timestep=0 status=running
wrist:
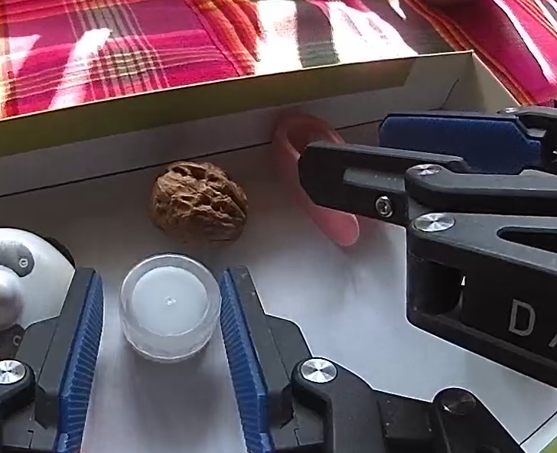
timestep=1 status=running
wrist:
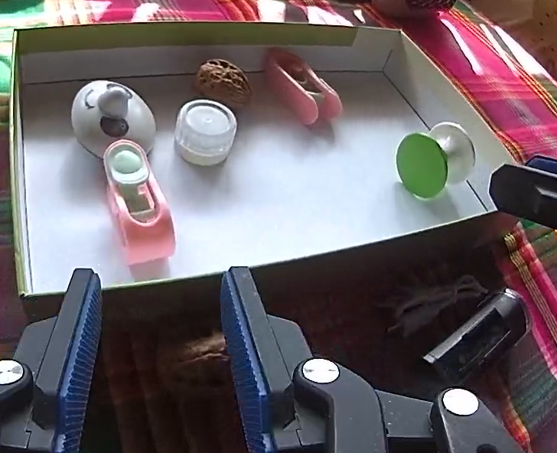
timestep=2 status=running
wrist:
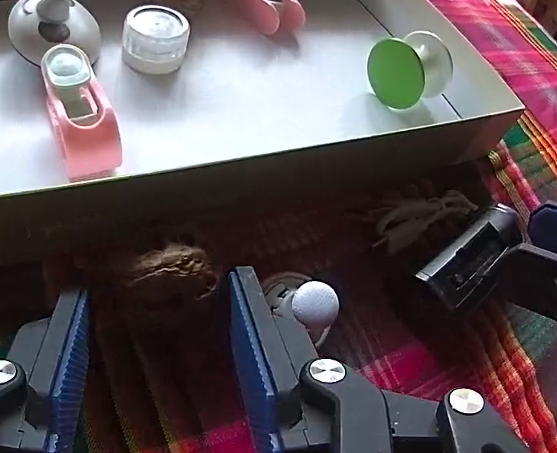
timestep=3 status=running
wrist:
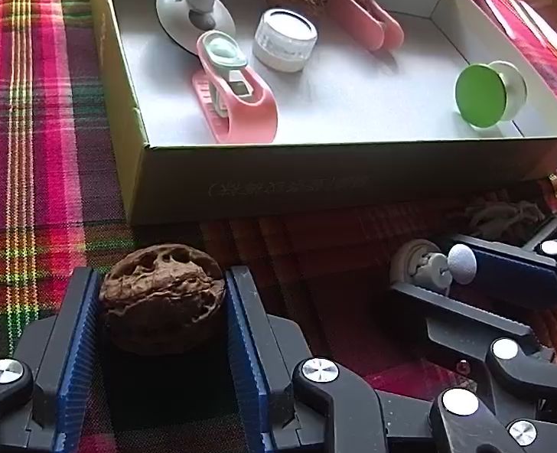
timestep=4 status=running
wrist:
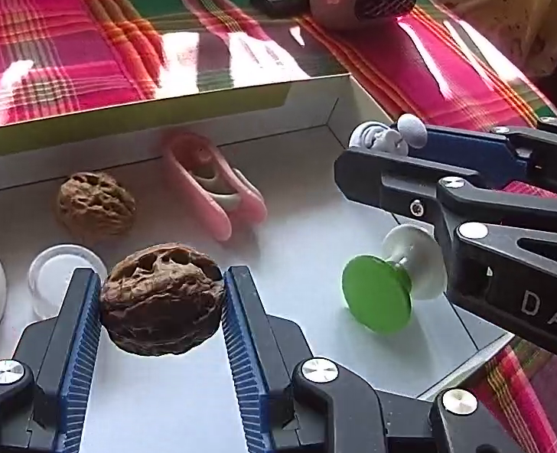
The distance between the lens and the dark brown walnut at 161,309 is 10.5cm.
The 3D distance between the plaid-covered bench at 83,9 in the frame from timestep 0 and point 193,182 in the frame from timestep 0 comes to 14.3cm.
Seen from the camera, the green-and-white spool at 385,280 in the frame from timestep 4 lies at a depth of 16.7cm.
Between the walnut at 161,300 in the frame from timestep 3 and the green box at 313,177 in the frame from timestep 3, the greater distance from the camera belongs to the green box.
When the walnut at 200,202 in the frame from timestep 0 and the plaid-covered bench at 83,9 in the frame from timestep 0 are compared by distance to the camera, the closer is the walnut.
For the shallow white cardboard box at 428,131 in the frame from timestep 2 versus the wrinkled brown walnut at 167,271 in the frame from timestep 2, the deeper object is the shallow white cardboard box.
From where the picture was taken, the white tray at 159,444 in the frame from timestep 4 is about 13.8cm away.
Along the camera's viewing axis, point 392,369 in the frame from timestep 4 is 18.0cm out.
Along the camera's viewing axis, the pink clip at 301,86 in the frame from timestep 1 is 25.3cm out.
